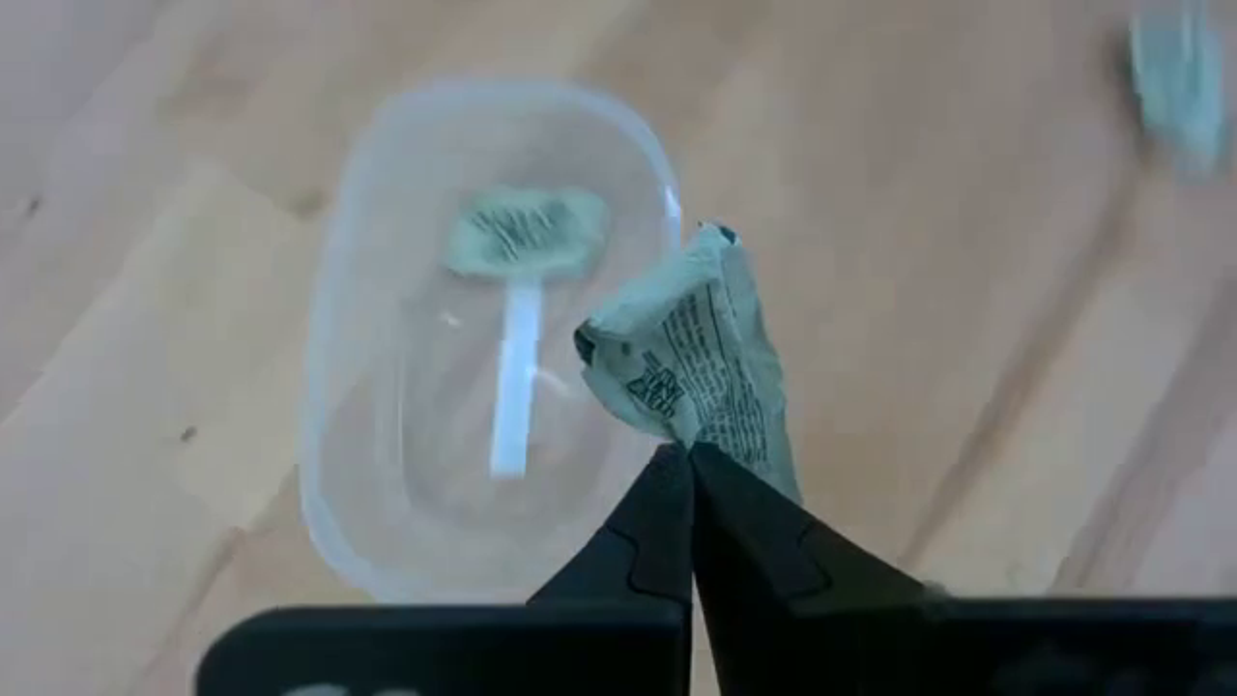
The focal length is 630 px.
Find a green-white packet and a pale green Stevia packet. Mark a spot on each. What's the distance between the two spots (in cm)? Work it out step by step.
Green-white packet: pixel (671, 345), depth ≈ 10.8 cm
Pale green Stevia packet: pixel (526, 232), depth ≈ 21.4 cm
Difference across the image ≈ 5.7 cm
Depth difference = 21.4 − 10.8 = 10.6 cm
Distance = √(difference across the image² + depth difference²) = √(5.7² + 10.6²) = 12.0 cm
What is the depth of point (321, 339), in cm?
21.5
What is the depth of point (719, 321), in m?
0.108
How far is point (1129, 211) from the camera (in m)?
0.218
